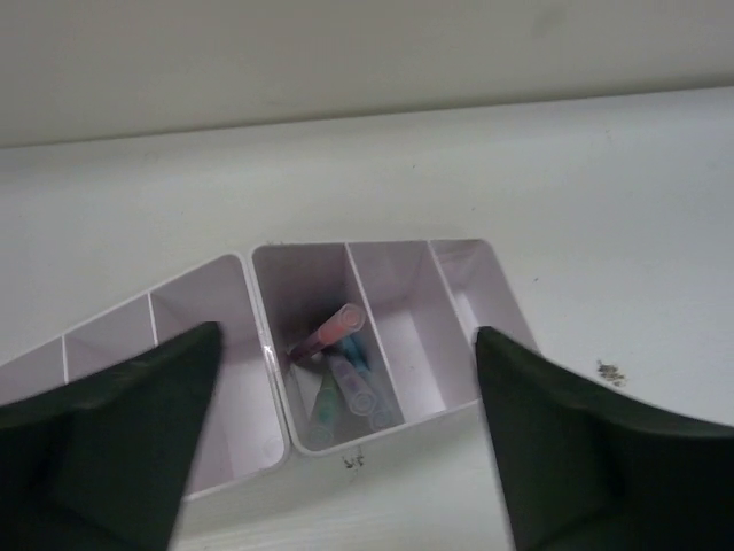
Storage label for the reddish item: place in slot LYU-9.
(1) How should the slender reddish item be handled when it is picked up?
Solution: It should be gripped gently around its exposed upper end and lifted slowly so that the neighbouring items are not disturbed.
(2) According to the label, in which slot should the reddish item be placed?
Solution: Slot LYU-9.
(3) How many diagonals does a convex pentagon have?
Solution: A convex pentagon has five diagonals.
(4) How far away does the spot at pixel (73,417) sit from the point where this was shot? Give it in centimetres. A rough figure will do. Leave out the unit.
Solution: 7
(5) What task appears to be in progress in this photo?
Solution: The gripper appears to be sorting slim, pen-like items into or out of a compartment.
(6) The organizer near (407,321) — depth? Give it in centimetres. A rough figure will do. Leave out the unit.
Solution: 33
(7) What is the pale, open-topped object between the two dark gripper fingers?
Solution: It is a plastic container divided into compartments.
(8) Ranking the spot at pixel (284,79) and the spot at pixel (504,417) by distance from the camera, which comes out farther?
Solution: spot at pixel (284,79)
